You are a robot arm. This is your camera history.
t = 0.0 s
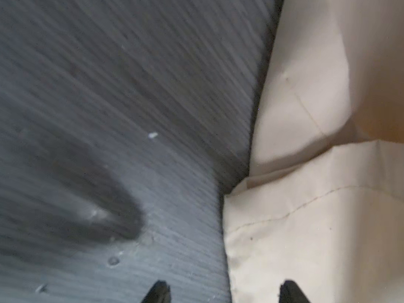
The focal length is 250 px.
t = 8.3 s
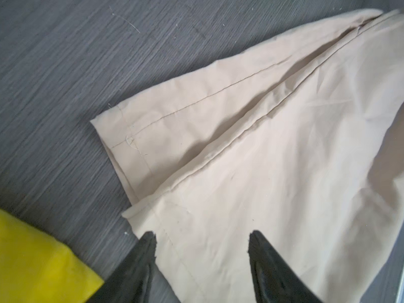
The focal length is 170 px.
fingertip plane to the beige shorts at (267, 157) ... 4.5 inches
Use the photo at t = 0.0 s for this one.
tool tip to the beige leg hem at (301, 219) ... 2.2 inches
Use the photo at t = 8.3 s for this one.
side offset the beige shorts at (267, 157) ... 3.3 inches right
